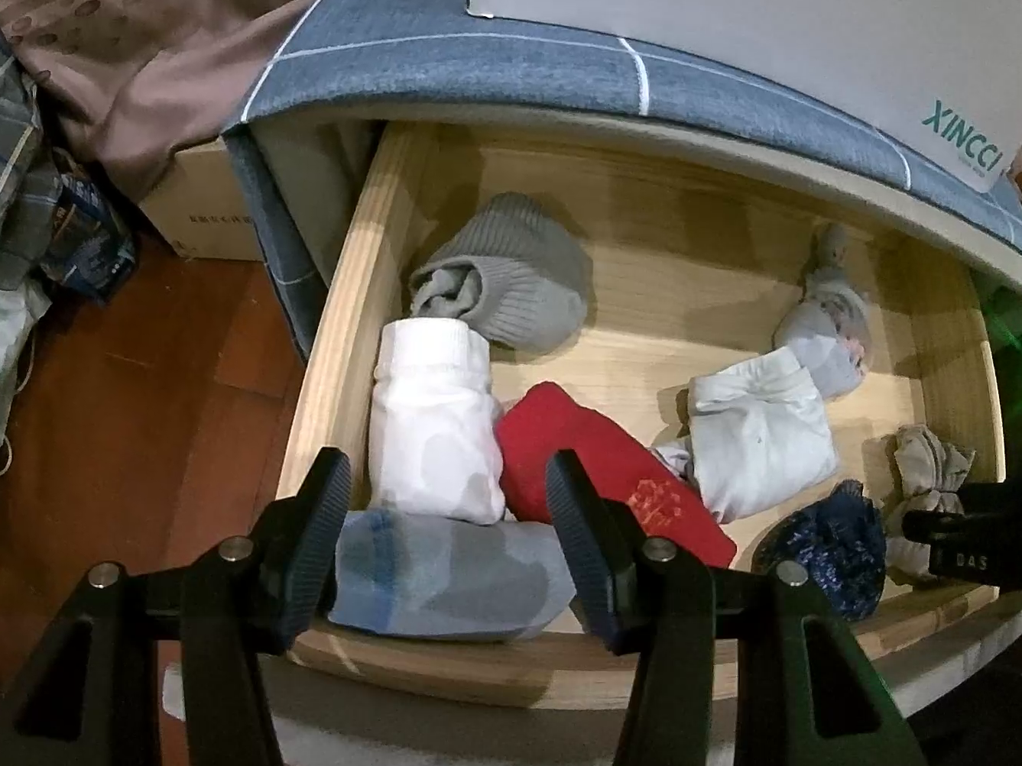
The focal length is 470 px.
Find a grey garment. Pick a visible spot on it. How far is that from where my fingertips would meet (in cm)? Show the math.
Where the fingertips would meet: at (446, 452), depth: about 13.1 cm
Grey garment: at (511, 275), depth: about 20.7 cm
Ahead = object depth - fingertip depth = 20.7 - 13.1 = 7.6 cm
Right of the fingertips: about 2.9 cm
Down from the fingertips: about -5.9 cm
Straight-line distance = sqrt(ahead^2 + right^2 + down^2) = sqrt(7.6^2 + 2.9^2 + (-5.9)^2) = 10.0 cm
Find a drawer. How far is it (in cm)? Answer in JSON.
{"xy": [698, 257], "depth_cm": 26.5}
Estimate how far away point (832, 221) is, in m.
0.266
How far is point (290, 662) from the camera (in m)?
0.122
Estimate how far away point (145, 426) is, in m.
0.548
